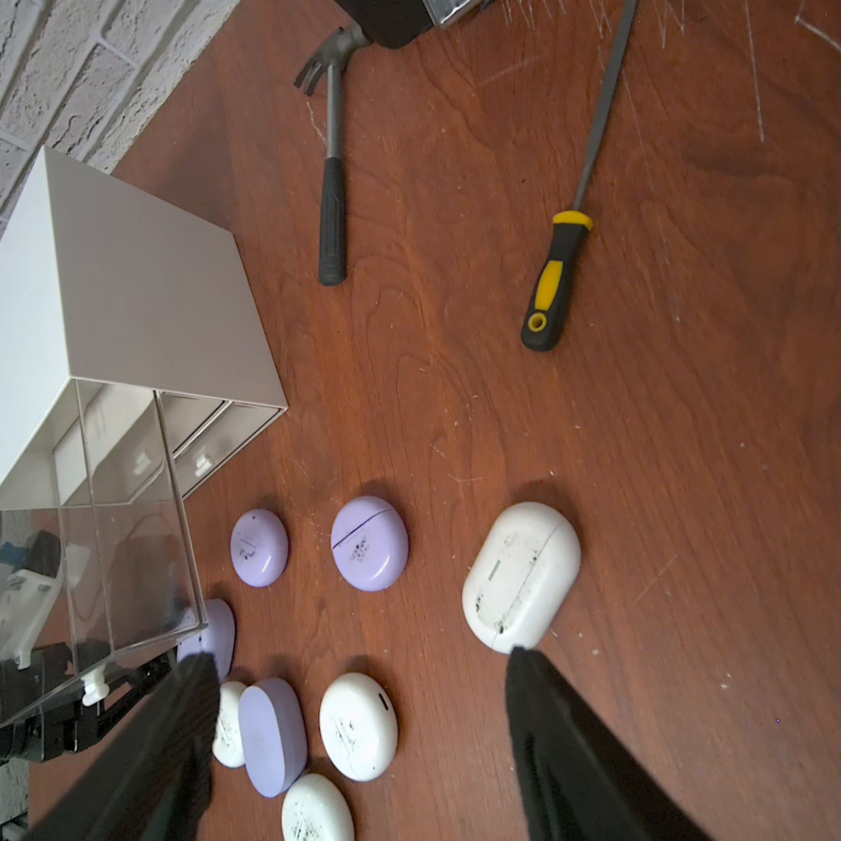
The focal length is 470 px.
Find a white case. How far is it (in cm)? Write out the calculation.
Pixel: (519, 575)
Edges: (486, 644), (555, 510)
Apparent span = √((555 − 486)² + (644 − 510)²) = 151 px
Real span ≈ 6.5 cm
Distance = focal length × real span / apparent span = 470 × 6.5 / 151 = 20.2 cm
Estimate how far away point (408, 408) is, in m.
0.277
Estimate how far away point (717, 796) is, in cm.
17.6
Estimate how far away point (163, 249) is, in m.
0.335
